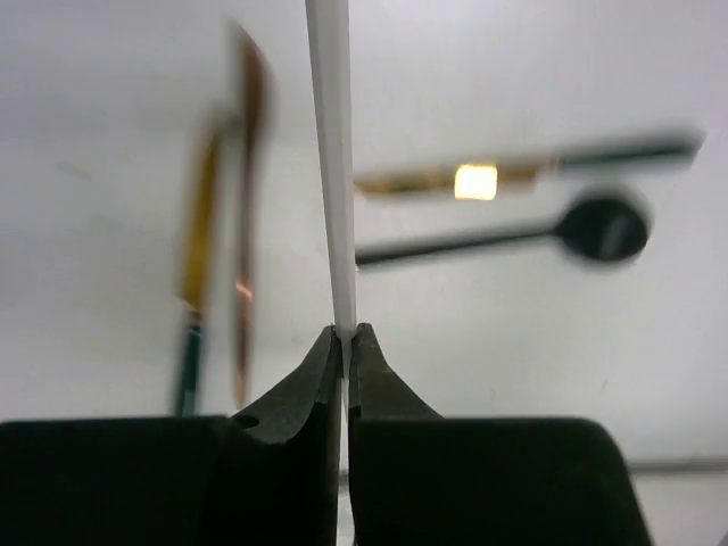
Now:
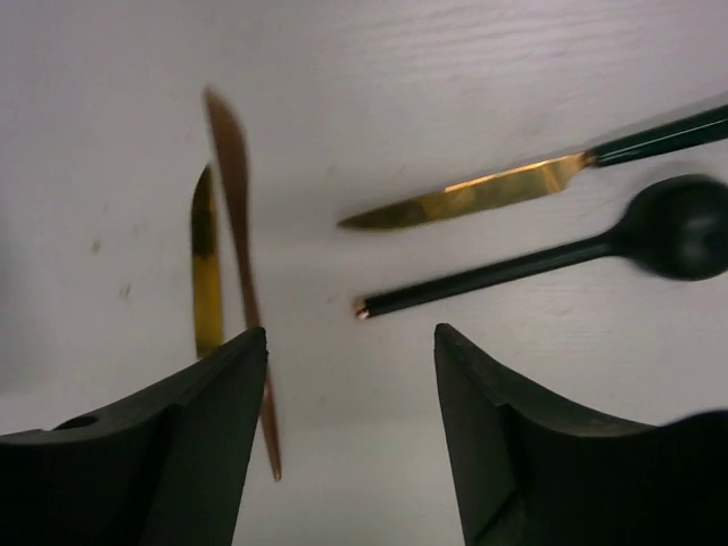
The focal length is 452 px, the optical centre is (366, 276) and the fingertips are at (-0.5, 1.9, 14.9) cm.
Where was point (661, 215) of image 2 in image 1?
[591, 218]
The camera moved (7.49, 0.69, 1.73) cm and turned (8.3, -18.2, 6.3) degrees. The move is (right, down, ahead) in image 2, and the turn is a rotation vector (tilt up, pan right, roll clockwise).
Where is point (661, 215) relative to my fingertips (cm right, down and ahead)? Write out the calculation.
In image 1: (591, 218)
Lens distortion: small
With the camera's turn undone = (591, 218) rotated by (-8.3, 18.2, -6.3) degrees = (800, 239)
Disparity in x = 800 - 661 = 139 px
Pixels from centre = 800 - 366 = 434 px
Depth = (focal length * move right - pixels from centre * move ahead) / disparity = (452 * 7.49 - 434 * 1.73) / 139 = (3385.48 - 750.82) / 139 = 2634.66 / 139 = 19.0 cm
Right of the camera ≈ 12.6 cm
Down from the camera ≈ -2.6 cm
Offset = (right, down, depth) - fingertips = (12.6, -2.6, 19.0) - (-0.5, 1.9, 14.9) = (13.1, -4.5, 4.1) cm
Would the fingertips close on that exact spot? no
